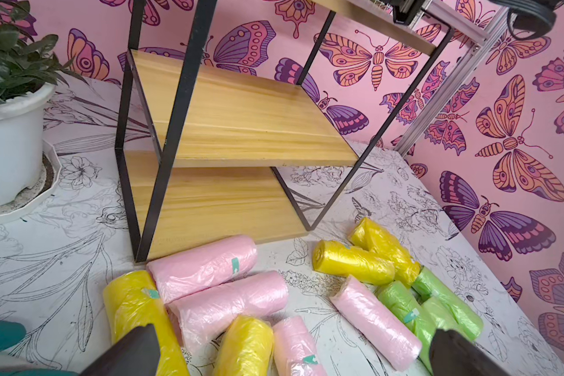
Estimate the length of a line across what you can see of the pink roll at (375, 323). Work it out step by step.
Real span: about 5.1 cm
Edge pixels: (364, 335), (389, 310)
Span in the image = sqrt((389 - 364)^2 + (335 - 310)^2) = 35 px
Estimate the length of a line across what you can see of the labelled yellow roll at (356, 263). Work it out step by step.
Real span: about 15.0 cm
Edge pixels: (313, 253), (395, 272)
Span in the image = sqrt((395 - 313)^2 + (272 - 253)^2) = 84 px
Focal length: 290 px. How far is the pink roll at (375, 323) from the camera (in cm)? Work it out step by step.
Distance = focal length * real span / span in the image = 290 * 5.1 / 35 = 42.3 cm
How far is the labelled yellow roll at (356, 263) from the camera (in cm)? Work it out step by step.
Distance = focal length * real span / span in the image = 290 * 15.0 / 84 = 51.8 cm
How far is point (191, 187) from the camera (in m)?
0.484
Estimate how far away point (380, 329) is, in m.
0.424
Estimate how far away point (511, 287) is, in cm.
77.0
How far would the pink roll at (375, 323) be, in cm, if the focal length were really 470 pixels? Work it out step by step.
Distance = focal length * real span / span in the image = 470 * 5.1 / 35 = 68.5 cm
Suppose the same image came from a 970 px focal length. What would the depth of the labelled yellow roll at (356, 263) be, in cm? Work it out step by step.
Distance = focal length * real span / span in the image = 970 * 15.0 / 84 = 173.2 cm
